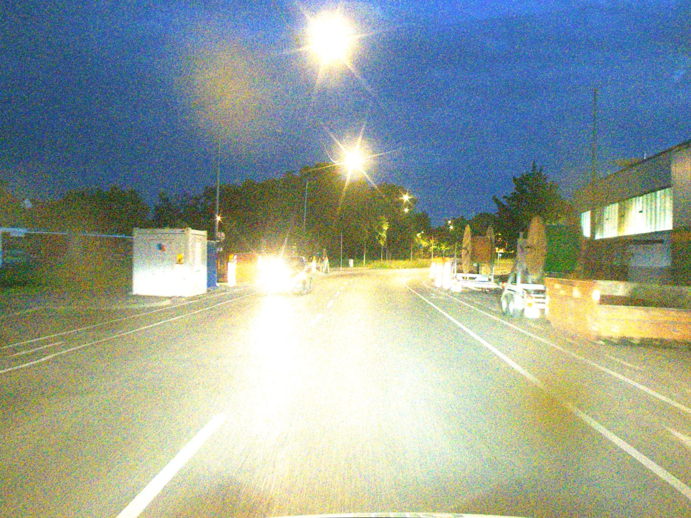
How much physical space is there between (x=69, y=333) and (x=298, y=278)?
1531cm

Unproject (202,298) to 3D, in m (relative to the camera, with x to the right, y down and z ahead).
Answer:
(-5.09, 1.33, 25.10)

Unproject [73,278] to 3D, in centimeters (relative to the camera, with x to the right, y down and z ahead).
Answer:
(-1226, 83, 3190)

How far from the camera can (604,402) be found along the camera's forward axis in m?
7.82

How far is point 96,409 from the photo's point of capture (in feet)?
24.3

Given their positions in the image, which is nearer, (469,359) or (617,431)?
(617,431)

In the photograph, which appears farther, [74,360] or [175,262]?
[175,262]

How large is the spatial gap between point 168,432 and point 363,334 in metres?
7.64

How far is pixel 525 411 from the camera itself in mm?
7249

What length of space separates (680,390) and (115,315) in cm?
1404

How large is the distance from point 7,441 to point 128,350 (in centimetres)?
586

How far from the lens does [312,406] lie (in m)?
7.32

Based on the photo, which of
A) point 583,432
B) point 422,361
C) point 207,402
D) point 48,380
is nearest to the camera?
point 583,432

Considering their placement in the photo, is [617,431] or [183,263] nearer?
[617,431]

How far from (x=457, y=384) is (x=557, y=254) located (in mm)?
11850

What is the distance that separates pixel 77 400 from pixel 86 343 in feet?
17.5

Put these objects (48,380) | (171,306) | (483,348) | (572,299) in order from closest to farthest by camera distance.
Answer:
(48,380), (483,348), (572,299), (171,306)

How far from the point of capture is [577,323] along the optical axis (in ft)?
48.9

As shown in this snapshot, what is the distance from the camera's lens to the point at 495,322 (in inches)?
665

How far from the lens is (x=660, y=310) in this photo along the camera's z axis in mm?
13295

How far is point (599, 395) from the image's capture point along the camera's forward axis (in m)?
8.22

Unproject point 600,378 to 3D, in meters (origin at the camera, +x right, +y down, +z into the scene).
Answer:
(3.47, 1.55, 9.39)

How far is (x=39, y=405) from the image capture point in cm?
768
